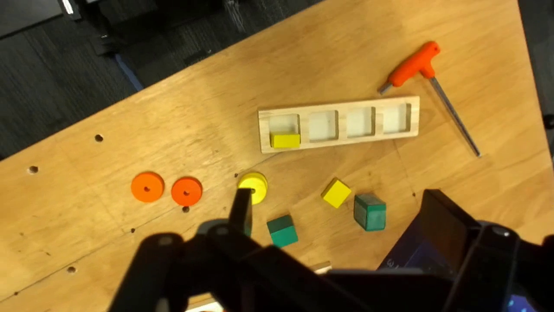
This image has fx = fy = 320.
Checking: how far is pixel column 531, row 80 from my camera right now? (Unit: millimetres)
Around 462 millimetres
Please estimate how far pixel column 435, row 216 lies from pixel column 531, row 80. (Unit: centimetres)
Around 45.4 centimetres
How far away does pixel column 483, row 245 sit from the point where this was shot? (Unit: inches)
Around 4.0 inches
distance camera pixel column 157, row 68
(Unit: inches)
Around 46.9 inches
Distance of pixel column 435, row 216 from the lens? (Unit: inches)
Around 5.7 inches
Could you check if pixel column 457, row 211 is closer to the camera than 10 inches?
Yep
